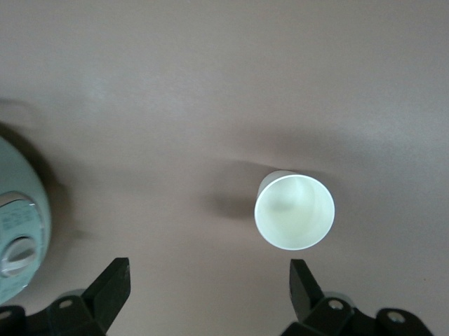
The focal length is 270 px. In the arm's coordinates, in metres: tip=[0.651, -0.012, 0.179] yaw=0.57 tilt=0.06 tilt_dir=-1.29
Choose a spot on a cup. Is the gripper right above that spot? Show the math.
Cup: at (295, 211)
Going straight down, the gripper lands at: (221, 197)
Offset right in the image ≈ 0.093 m
Offset up in the image ≈ -0.017 m
Image right, in the arm's axes = (cos(yaw), sin(yaw)) = (cos(0.57), sin(0.57)) = (0.842, 0.540)
Image up, in the arm's axes = (-sin(yaw), cos(yaw)) = (-0.540, 0.842)
Move = offset right × image right + offset up × image up = 0.093 × (0.842, 0.540) + (-0.017) × (-0.540, 0.842) = (0.087, 0.036) m
Goal = tip + move = (0.651, -0.012) + (0.087, 0.036) = (0.738, 0.024) m
Length of the move = √(0.087² + 0.036²) = 0.094 m
Lined up (within 0.02 m)? 0.094 ≥ 0.02, so no
